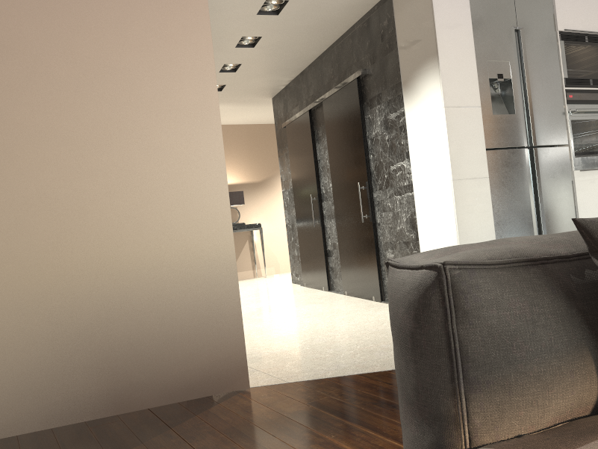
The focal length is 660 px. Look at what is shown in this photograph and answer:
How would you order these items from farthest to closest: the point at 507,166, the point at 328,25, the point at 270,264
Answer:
the point at 270,264, the point at 328,25, the point at 507,166

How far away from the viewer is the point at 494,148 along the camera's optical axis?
462cm

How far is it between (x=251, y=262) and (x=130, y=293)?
304 inches

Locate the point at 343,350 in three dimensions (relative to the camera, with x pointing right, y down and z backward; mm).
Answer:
(261, 744, -3894)

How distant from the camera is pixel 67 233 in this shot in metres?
3.12

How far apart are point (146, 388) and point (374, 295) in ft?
10.1

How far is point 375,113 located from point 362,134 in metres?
0.29

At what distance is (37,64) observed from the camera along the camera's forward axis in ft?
10.2

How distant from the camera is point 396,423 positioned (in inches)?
94.9

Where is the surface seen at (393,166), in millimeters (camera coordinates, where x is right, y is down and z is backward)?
(774, -471, -5325)

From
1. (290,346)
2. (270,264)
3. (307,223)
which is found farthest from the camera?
(270,264)

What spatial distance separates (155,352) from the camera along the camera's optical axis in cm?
320

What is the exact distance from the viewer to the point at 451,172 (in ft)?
14.5

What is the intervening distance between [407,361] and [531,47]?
4255mm

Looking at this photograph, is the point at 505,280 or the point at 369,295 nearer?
the point at 505,280

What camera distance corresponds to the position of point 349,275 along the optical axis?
654 centimetres

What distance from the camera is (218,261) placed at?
3.29 meters

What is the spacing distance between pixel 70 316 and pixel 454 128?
2685mm

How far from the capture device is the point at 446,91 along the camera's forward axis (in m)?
4.43

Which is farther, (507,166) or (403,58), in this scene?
(403,58)

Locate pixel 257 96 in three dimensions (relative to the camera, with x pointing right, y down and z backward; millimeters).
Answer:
(-525, -1677, -8771)

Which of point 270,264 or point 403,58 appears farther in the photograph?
point 270,264

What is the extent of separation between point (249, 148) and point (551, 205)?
683 centimetres
